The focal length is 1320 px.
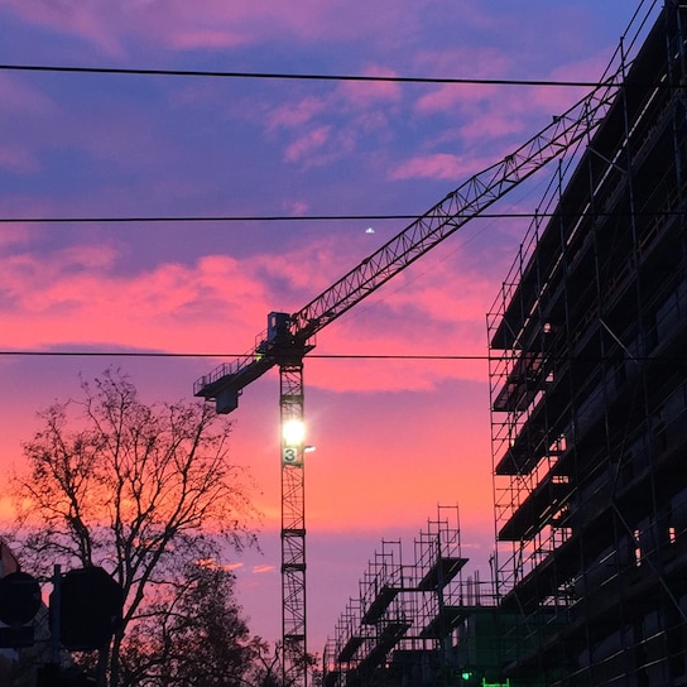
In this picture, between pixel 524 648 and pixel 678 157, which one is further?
pixel 524 648

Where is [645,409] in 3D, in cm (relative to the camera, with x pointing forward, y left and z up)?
(2951, -676, -148)

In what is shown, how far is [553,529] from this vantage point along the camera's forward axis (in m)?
38.4

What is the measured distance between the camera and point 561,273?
37839 millimetres

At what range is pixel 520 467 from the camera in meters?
44.5

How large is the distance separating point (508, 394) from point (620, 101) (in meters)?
15.9

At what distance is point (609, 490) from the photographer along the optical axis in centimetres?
3215

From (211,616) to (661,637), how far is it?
18123mm

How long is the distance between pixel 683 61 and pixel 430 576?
46.3 m

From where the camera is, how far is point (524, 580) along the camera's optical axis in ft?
136

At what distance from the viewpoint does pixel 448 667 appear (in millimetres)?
61151

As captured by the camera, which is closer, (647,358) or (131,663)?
(647,358)

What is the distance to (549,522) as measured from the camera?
4143 cm

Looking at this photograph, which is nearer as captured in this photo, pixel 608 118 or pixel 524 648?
pixel 608 118

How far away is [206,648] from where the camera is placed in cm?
4343

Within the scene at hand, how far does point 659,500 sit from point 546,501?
391 inches

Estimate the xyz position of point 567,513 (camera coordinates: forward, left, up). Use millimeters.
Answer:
(39432, -6698, -5076)

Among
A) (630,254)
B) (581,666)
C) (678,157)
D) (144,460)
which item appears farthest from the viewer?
(144,460)

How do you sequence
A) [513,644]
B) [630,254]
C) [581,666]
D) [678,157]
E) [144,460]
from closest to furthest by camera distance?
[678,157]
[630,254]
[581,666]
[144,460]
[513,644]

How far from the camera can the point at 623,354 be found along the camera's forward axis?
112ft

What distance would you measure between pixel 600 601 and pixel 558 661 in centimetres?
783

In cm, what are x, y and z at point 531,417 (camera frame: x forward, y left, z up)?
(4077, -580, -228)

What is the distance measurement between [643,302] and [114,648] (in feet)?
73.1
